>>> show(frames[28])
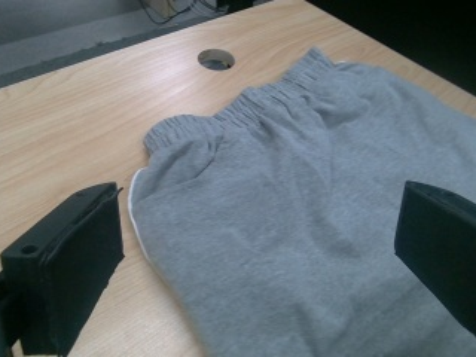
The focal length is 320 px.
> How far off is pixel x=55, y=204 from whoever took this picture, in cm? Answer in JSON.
{"estimate_cm": 26.9}
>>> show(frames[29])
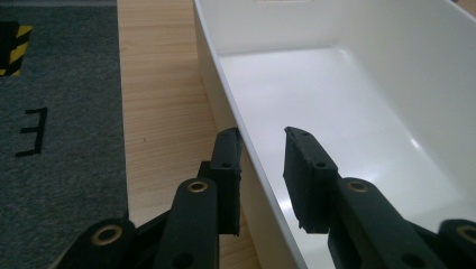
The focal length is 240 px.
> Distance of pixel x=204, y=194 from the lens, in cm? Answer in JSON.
{"estimate_cm": 6.6}
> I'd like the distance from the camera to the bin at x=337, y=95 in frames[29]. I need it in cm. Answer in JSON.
{"estimate_cm": 24.3}
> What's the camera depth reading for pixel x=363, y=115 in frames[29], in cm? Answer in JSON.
{"estimate_cm": 23.1}
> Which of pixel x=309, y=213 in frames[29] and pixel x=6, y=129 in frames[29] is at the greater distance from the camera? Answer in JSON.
{"estimate": "pixel x=6, y=129 in frames[29]"}
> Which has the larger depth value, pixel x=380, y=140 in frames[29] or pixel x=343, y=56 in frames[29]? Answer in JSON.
{"estimate": "pixel x=343, y=56 in frames[29]"}
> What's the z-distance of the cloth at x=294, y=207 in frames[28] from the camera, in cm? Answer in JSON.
{"estimate_cm": 26.8}
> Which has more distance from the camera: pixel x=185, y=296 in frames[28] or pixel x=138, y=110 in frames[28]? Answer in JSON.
{"estimate": "pixel x=138, y=110 in frames[28]"}
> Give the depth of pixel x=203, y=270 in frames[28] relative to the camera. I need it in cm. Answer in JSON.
{"estimate_cm": 23.7}
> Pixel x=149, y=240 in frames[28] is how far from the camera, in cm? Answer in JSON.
{"estimate_cm": 24.8}
